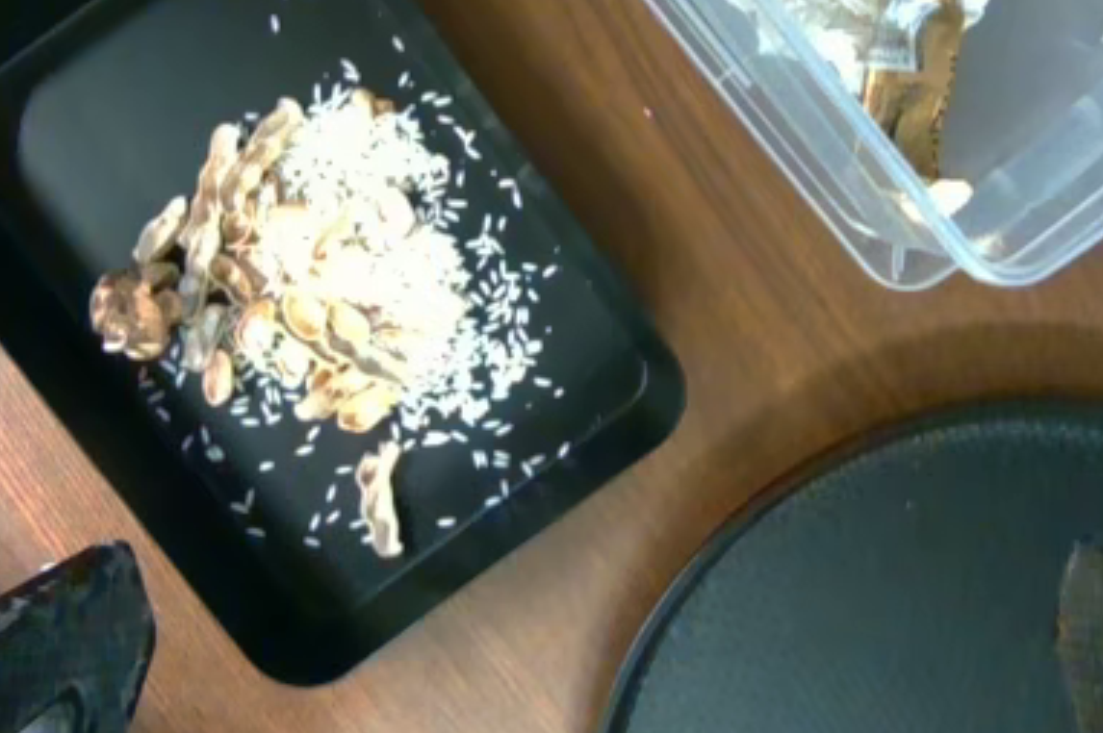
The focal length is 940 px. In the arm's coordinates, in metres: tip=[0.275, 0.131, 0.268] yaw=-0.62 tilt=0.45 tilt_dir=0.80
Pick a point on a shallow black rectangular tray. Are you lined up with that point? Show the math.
Shallow black rectangular tray: pixel (27, 113)
Going straight down, the gripper lands at: (550, 337)
Error right in the image ≈ -0.202 m
Error up in the image ≈ 0.085 m
Image right, in the arm's axes = (cos(yaw), sin(yaw)) = (cos(-0.62), sin(-0.62)) = (0.814, -0.581)
Image up, in the arm's axes = (-sin(yaw), cos(yaw)) = (0.581, 0.814)
Move = error right × image right + error up × image up = -0.202 × (0.814, -0.581) + 0.085 × (0.581, 0.814) = (-0.115, 0.187) m
Target = tip + move = (0.275, 0.131) + (-0.115, 0.187) = (0.160, 0.318) m
Distance to move = √((-0.115)² + 0.187²) = 0.220 m
Lined up (within 0.02 m)? 0.220 ≥ 0.02, so no
